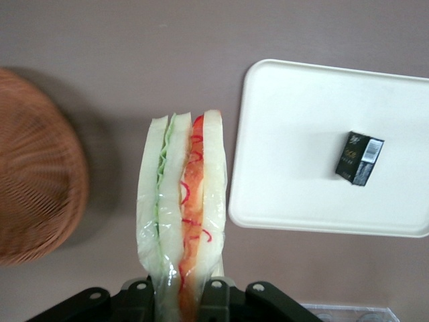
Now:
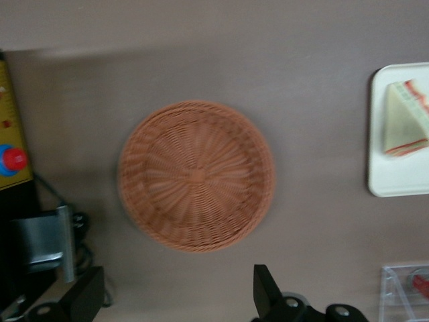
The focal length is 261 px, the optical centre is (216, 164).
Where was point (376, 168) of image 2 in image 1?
[240, 192]
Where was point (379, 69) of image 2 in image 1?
[257, 64]
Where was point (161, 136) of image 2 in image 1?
out of view
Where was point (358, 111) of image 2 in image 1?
[224, 116]
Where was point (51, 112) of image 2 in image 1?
out of view
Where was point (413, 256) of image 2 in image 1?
hidden
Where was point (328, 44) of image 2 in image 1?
[190, 15]
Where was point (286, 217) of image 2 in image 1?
[123, 235]
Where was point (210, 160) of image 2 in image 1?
[13, 150]
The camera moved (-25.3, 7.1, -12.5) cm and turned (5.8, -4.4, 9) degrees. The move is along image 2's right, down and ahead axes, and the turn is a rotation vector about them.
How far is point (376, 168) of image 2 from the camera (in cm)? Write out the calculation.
Match in image 1: (240, 192)
Lens distortion: small
With the camera's turn undone = (240, 192) rotated by (-5.8, 4.4, -9) degrees = (267, 214)
Disparity in x = 267 - 376 = -109 px
Pixels from centre = 267 - 216 = 51 px
Depth = (focal length * move right - pixels from centre * move ahead) / disparity = (261 * (-25.3) - 51 * (-12.5)) / (-109) = (-6603.3 - (-637.5)) / (-109) = -5965.8 / (-109) = 54.7 cm
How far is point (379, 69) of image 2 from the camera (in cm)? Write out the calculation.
Match in image 1: (257, 64)
Lens distortion: small
With the camera's turn undone = (257, 64) rotated by (-5.8, 4.4, -9) degrees = (262, 86)
Disparity in x = 262 - 379 = -117 px
Pixels from centre = 262 - 216 = 46 px
Depth = (focal length * move right - pixels from centre * move ahead) / disparity = (261 * (-25.3) - 46 * (-12.5)) / (-117) = (-6603.3 - (-575)) / (-117) = -6028.3 / (-117) = 51.5 cm
